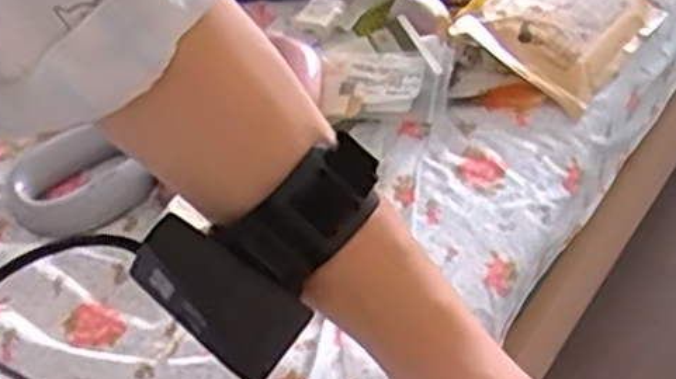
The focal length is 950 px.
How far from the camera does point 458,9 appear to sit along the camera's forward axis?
45.18 inches

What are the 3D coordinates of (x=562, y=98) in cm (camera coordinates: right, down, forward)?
(25.1, -10.1, 103.8)

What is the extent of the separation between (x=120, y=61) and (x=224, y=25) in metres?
0.043

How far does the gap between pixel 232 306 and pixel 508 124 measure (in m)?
0.689

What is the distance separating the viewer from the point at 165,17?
354 millimetres

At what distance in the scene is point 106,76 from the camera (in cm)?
36.1

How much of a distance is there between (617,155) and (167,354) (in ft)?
1.910

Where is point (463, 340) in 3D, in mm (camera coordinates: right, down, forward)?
(51, 61, 387)

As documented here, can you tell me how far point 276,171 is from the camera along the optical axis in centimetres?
39.0

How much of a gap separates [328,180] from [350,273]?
0.129 feet

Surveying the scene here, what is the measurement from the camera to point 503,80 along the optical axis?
41.85 inches

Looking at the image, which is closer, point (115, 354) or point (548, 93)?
point (115, 354)

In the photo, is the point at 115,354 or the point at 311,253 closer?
the point at 311,253

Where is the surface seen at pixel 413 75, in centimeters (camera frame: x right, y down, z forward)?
(8.3, -12.5, 103.5)

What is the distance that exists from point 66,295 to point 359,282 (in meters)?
0.567

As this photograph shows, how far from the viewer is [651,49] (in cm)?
114.0

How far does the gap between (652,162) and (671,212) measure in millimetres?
102

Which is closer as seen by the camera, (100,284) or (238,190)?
(238,190)

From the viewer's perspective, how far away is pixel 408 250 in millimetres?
398

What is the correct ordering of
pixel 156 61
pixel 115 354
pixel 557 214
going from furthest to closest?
pixel 557 214 > pixel 115 354 > pixel 156 61

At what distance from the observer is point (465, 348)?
0.386 meters

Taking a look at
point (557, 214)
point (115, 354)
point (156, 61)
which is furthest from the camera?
point (557, 214)

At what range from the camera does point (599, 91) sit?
106.3 cm
